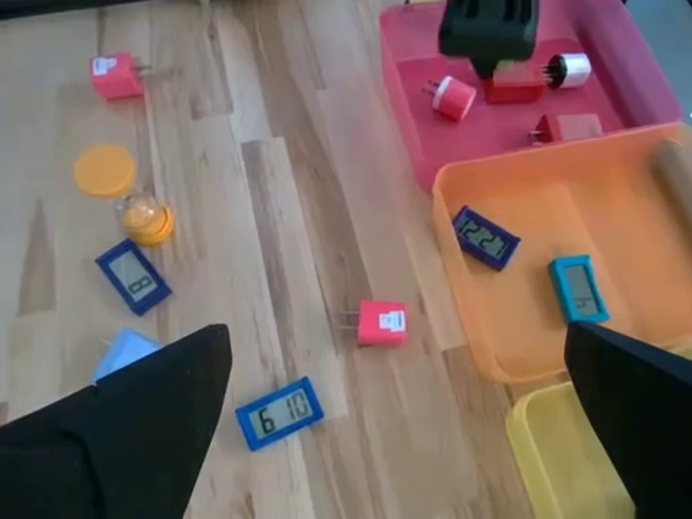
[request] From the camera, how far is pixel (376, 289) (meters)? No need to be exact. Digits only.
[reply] 0.42
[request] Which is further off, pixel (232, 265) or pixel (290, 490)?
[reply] pixel (232, 265)
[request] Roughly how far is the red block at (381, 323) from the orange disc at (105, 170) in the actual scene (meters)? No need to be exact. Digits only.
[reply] 0.24
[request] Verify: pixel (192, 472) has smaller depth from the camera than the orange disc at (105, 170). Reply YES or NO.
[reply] YES
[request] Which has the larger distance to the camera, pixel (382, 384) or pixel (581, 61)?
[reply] pixel (581, 61)
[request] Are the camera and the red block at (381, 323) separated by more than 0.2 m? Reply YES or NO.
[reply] YES
